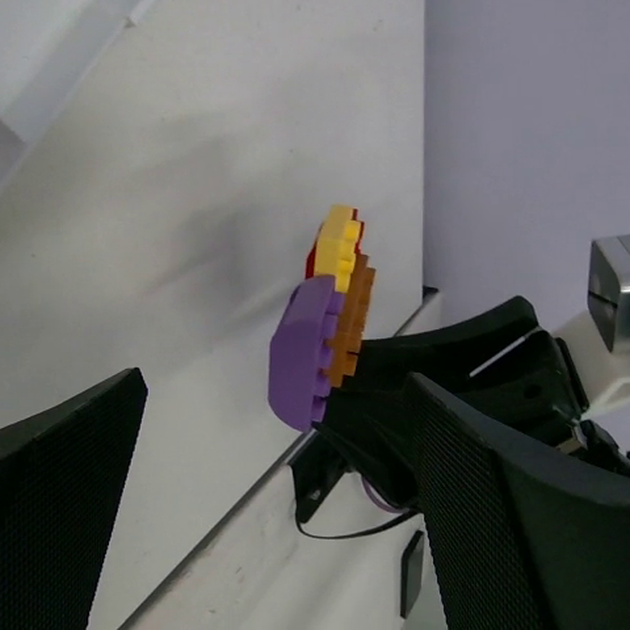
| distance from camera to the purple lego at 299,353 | 0.20 m |
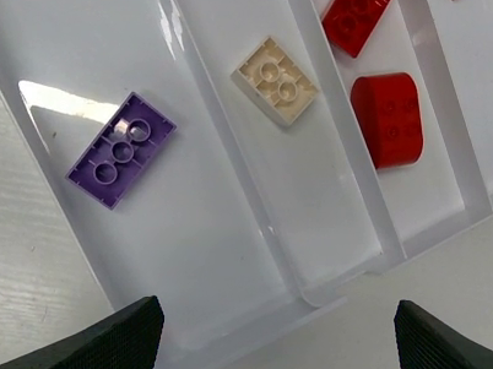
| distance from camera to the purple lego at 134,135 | 0.28 m |
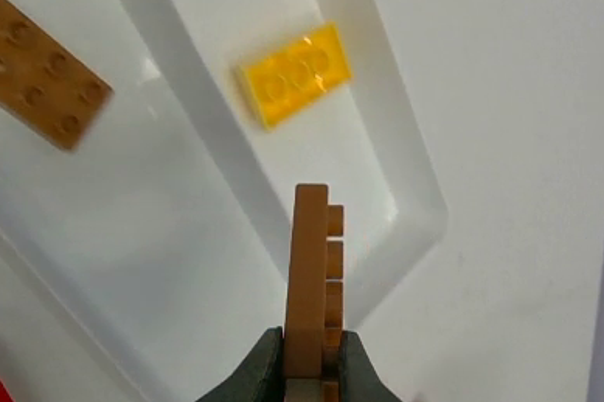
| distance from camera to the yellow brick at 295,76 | 0.29 m |
